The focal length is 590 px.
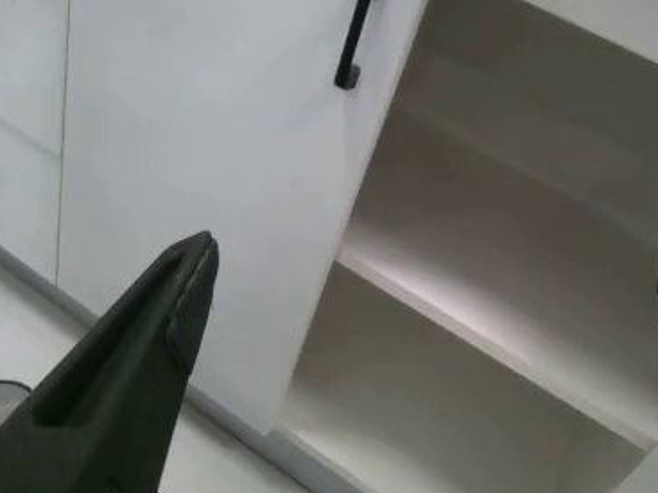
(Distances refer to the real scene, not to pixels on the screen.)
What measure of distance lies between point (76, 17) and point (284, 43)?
0.276 m

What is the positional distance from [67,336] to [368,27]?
27.57 inches

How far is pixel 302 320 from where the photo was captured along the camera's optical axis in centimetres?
65.7

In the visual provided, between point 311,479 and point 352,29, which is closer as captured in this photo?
point 352,29

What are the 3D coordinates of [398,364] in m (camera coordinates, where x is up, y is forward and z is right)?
(-0.179, 0.869, 0.105)

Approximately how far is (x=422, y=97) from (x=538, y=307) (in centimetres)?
48.4

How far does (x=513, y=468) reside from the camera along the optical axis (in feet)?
2.506

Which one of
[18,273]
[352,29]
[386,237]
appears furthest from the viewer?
[18,273]

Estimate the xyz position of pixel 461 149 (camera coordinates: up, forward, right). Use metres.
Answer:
(0.155, 0.933, 0.214)

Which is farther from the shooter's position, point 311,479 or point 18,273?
point 18,273

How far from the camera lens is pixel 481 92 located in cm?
90.8

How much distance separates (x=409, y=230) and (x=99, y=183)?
387 mm

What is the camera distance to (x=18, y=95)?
0.786m

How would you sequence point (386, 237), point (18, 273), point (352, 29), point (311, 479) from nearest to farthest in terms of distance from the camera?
1. point (352, 29)
2. point (386, 237)
3. point (311, 479)
4. point (18, 273)

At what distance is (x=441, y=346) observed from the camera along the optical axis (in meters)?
0.906

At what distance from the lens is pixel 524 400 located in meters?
0.854

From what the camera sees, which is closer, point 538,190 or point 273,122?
point 273,122

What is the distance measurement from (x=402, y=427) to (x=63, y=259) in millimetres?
527

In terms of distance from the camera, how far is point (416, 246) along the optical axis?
26.06 inches

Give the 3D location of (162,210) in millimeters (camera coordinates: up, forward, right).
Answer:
(41, 720, -194)

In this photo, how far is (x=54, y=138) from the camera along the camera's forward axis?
779mm

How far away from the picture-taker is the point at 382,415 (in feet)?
2.611

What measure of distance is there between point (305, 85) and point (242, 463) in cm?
54.7
